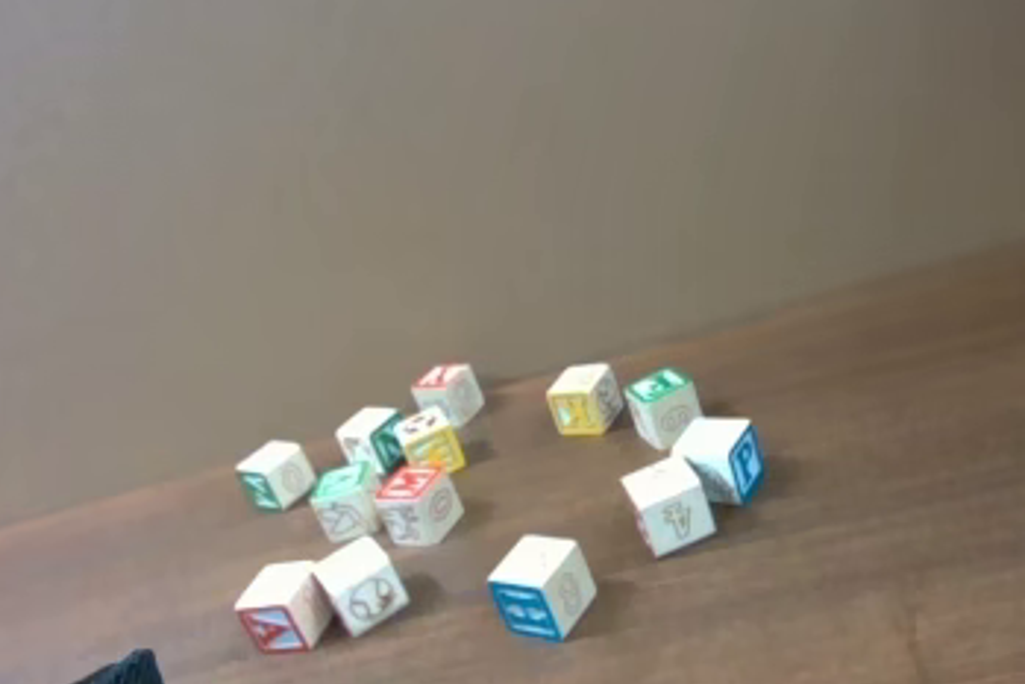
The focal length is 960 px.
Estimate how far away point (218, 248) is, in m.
0.604
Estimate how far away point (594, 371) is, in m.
0.550
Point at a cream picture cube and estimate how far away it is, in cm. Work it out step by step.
Position in the image: (356, 573)
Edges: (341, 551), (383, 621)
Size in pixels = sqrt((383 - 341)**2 + (621 - 551)**2) = 82 px
Actual size ~ 3.8 cm
Distance = focal length * actual size / size in pixels = 960 * 3.8 / 82 = 44.5 cm
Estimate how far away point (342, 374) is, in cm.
64.4
